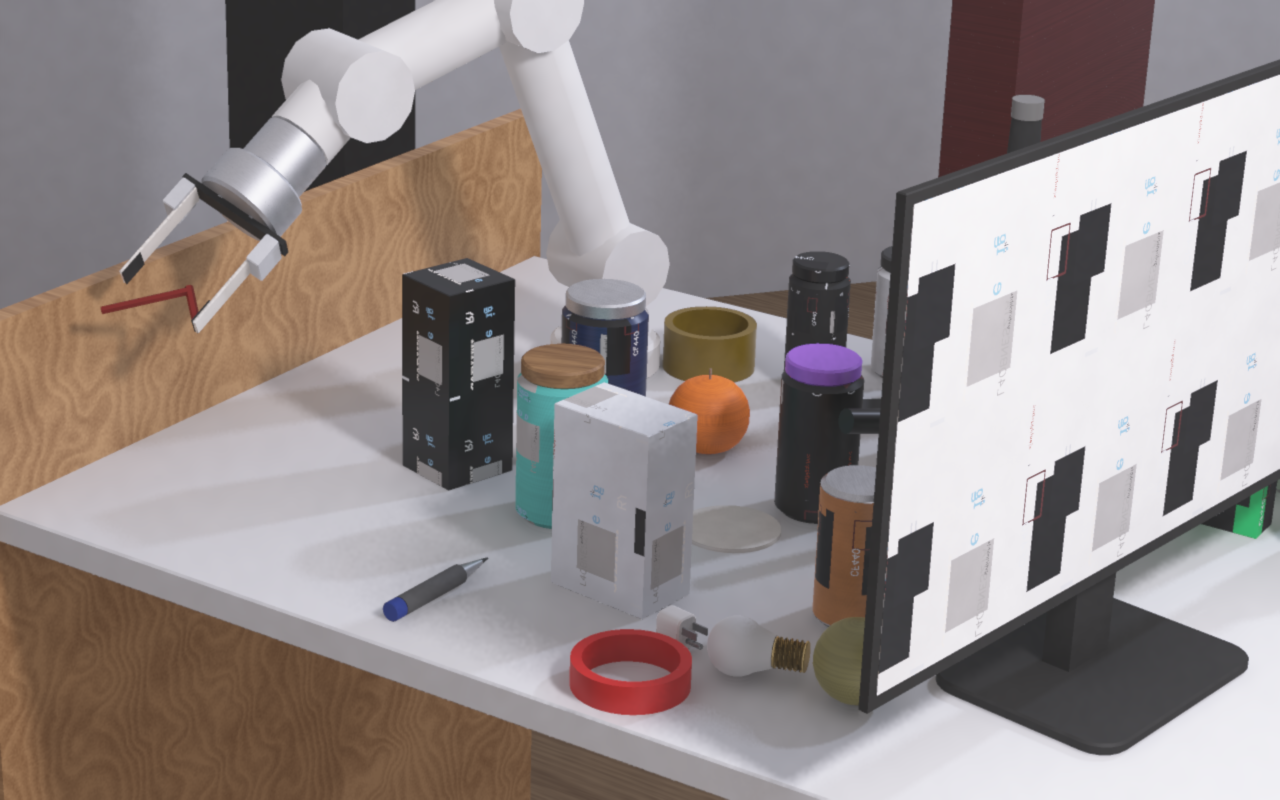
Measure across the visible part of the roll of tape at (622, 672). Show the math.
True size ~ 9.2 cm
Edge pixels: (570, 672), (691, 672)
Apparent size = 691 - 570 = 121 px
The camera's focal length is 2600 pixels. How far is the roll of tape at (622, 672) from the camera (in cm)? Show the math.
Depth = focal length * true size / apparent size = 2600 * 9.2 / 121 = 197.7 cm
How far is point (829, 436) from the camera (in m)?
2.240
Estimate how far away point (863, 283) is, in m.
5.514
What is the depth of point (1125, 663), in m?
2.036
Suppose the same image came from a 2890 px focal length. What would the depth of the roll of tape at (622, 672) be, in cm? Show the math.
Depth = focal length * true size / apparent size = 2890 * 9.2 / 121 = 219.7 cm
